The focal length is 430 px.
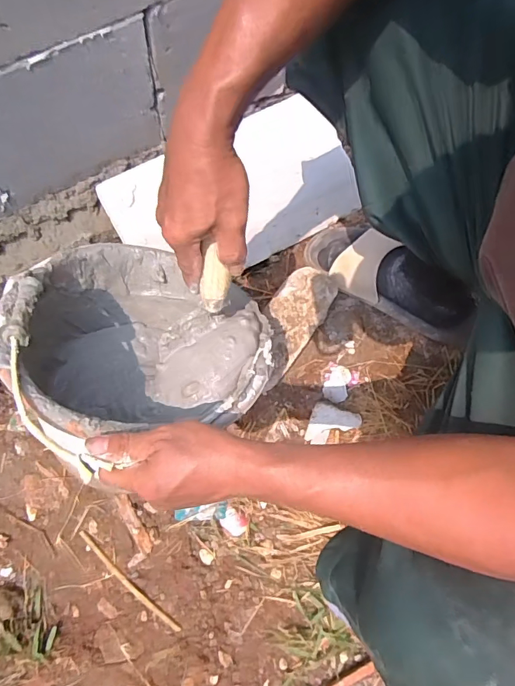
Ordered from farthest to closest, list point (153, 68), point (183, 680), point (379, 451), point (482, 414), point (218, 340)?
1. point (153, 68)
2. point (183, 680)
3. point (218, 340)
4. point (482, 414)
5. point (379, 451)

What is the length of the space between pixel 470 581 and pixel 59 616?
1.725 feet

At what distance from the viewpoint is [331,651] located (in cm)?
53.3

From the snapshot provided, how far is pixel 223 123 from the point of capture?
0.294 m

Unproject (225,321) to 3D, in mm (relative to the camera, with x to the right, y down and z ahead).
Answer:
(-35, -21, 458)

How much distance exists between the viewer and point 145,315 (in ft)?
1.884

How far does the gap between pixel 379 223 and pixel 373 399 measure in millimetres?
274

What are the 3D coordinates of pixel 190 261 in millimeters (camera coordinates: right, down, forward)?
(-57, -67, 364)

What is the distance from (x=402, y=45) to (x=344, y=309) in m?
0.373

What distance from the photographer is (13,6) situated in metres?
0.434

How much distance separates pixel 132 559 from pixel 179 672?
0.152 meters

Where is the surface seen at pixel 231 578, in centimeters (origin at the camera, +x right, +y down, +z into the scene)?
(-3.5, 31.6, 56.3)

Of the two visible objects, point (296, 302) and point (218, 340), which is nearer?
point (218, 340)

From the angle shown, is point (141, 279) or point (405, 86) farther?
point (141, 279)

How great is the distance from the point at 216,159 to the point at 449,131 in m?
0.196

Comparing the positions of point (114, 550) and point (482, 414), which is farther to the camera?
point (114, 550)

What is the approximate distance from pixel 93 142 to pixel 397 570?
2.070 ft

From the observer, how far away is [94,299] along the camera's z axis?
0.533 meters

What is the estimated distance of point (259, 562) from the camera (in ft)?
1.867

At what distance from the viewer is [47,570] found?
0.555m

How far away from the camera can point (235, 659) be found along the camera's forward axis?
532 millimetres

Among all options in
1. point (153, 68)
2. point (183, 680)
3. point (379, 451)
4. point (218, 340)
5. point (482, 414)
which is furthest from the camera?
point (153, 68)

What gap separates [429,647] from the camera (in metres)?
0.242
